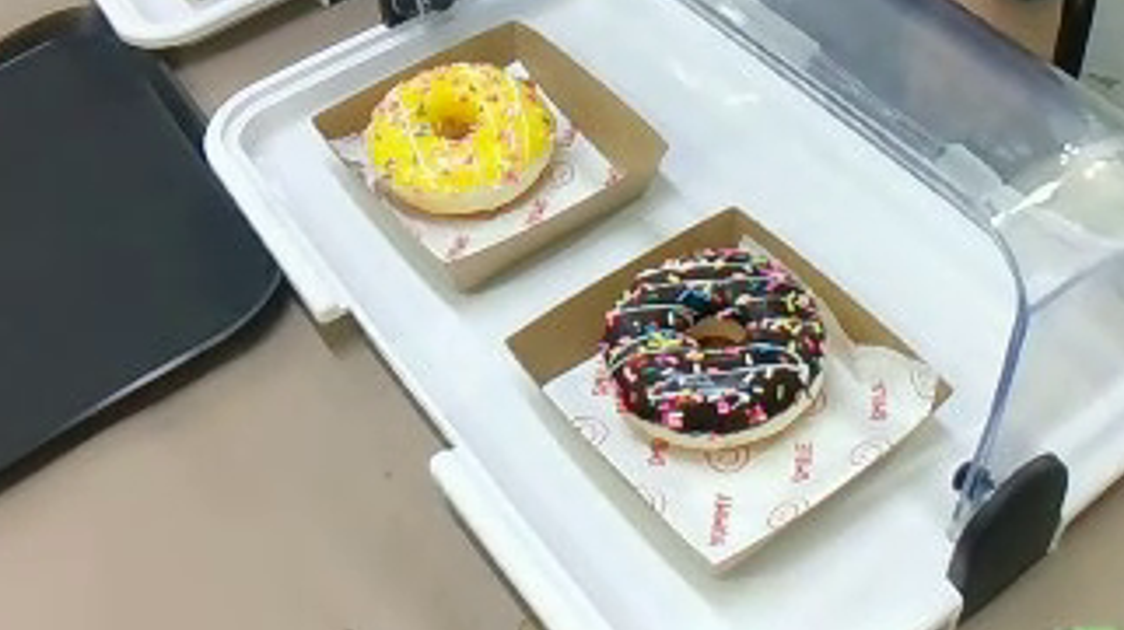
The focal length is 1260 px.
### From the yellow sprinkled donut seen at (463,127), which vertical direction in the image leads to the black tray seen at (19,257)? Say up or down.
Down

### To reach the black tray seen at (19,257), does the yellow sprinkled donut seen at (463,127) need to go left or right, judging by the image?
Left

### Would the yellow sprinkled donut seen at (463,127) be narrow enough for fingers opened to 20 cm? Return a boolean.
True

